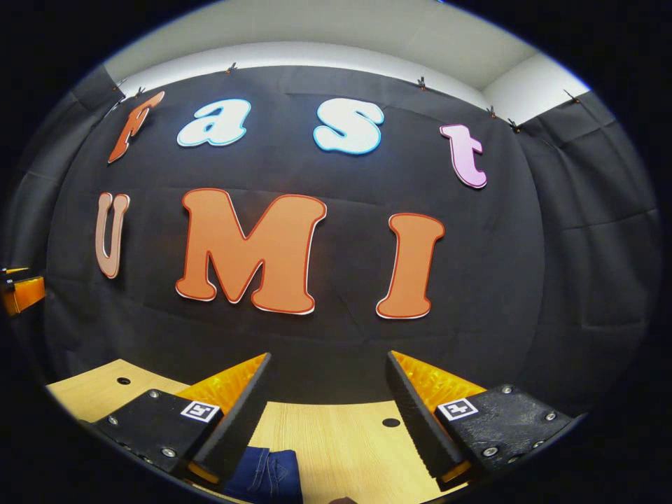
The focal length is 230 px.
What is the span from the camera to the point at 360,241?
52.4cm

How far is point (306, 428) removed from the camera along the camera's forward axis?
421 mm

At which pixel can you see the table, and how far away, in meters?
(338, 440), 0.372 meters

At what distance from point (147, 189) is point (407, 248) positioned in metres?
0.75

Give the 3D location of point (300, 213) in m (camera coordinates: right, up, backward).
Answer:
(-0.078, 0.099, -0.510)

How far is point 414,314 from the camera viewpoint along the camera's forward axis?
0.53 meters

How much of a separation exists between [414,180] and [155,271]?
29.19 inches

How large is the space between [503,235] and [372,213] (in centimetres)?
47.0

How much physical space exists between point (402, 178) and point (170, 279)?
66.9 cm

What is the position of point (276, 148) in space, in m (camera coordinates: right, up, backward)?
(-0.145, 0.304, -0.521)

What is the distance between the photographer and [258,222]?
0.49 metres

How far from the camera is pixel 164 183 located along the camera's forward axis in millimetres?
489

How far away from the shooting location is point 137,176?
481 millimetres

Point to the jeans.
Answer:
(267, 474)

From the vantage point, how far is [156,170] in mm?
488

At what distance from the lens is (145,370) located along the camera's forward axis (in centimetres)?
43.7
